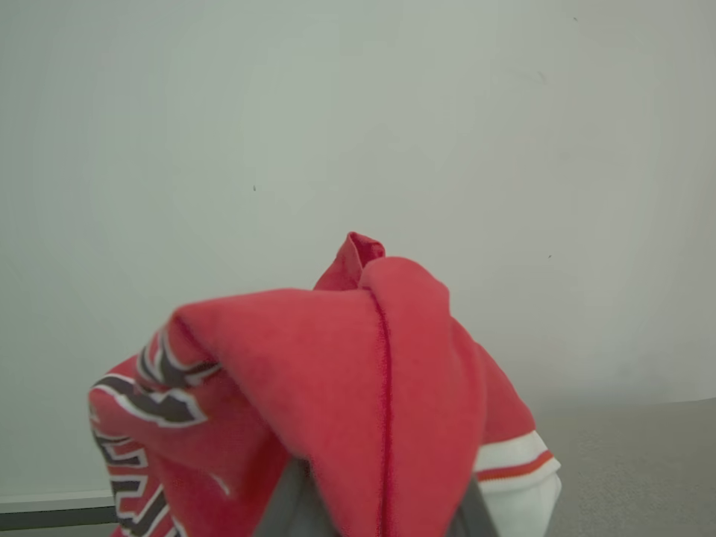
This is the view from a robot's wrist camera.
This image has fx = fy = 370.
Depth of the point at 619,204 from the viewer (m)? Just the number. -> 0.675
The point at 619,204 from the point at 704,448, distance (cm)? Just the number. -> 47.1
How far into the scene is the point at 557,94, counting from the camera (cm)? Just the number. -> 59.5
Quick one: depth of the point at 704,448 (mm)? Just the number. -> 358
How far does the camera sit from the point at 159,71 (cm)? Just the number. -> 48.7
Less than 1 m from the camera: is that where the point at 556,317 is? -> Yes.
